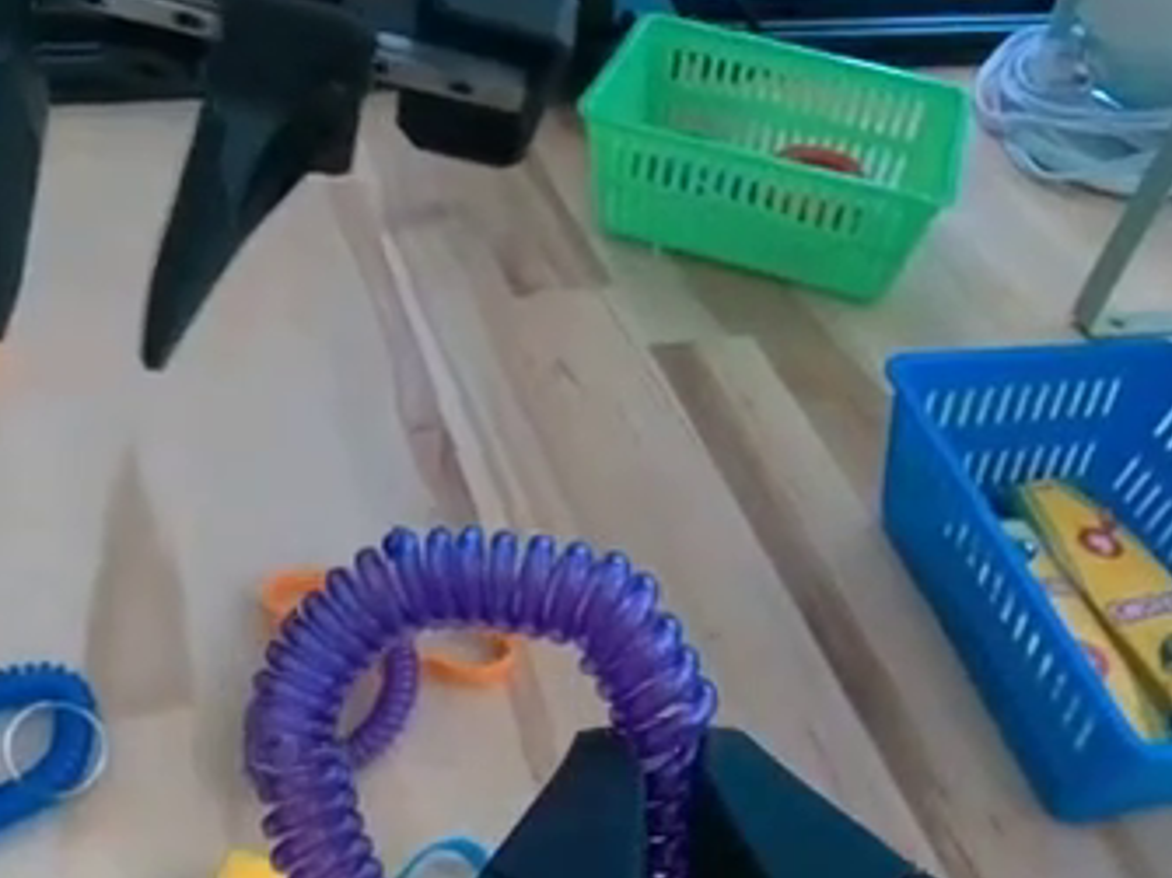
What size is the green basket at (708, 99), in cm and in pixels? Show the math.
Real span ~ 14.7 cm
Opposite edges: (583, 111), (947, 202)
Apparent span = sqrt((947 - 583)**2 + (202 - 111)**2) = 375 px
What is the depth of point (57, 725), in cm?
29.5
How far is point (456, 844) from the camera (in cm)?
28.8
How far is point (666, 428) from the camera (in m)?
0.41
